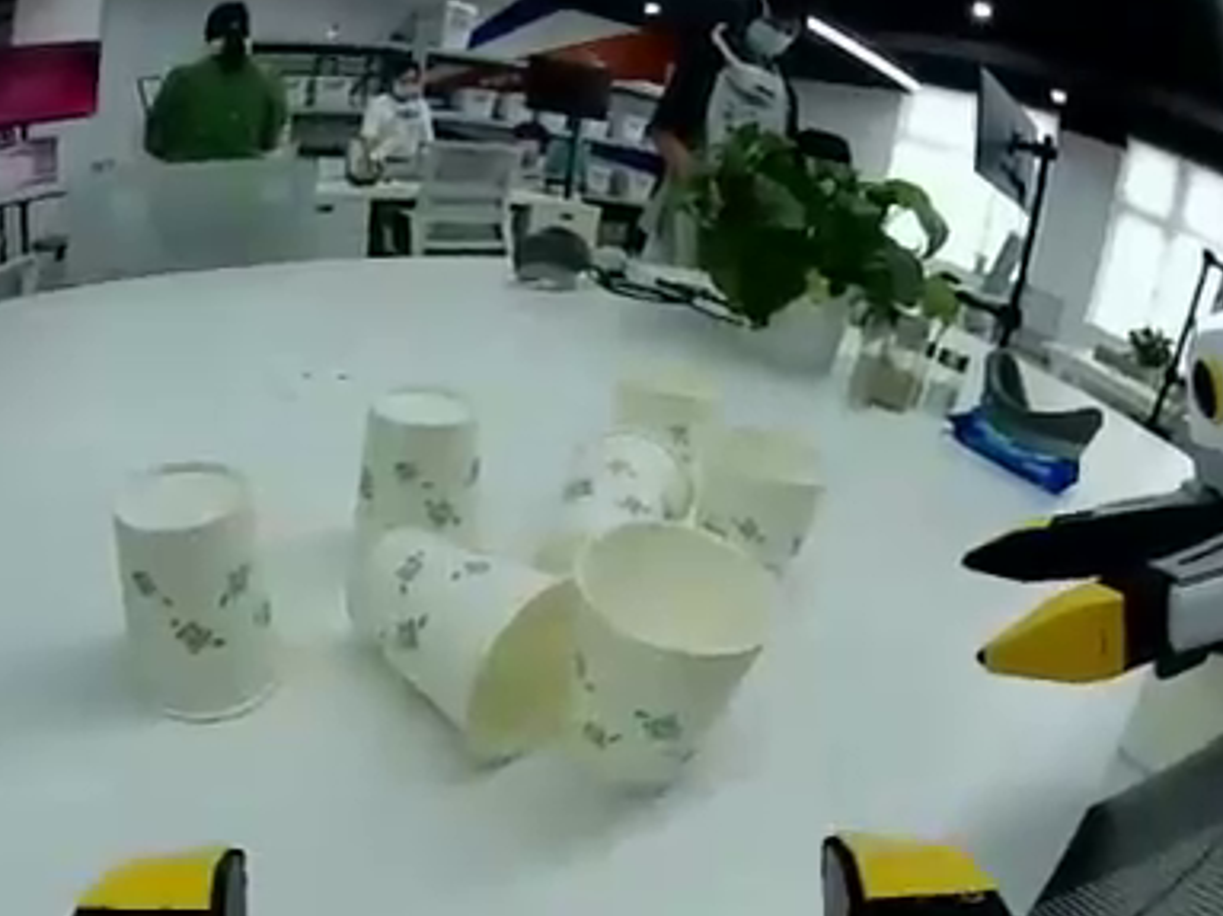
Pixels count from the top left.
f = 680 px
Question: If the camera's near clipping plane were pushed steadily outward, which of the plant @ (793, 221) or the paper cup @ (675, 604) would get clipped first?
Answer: The paper cup.

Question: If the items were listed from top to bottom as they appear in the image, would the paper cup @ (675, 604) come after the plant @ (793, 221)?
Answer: Yes.

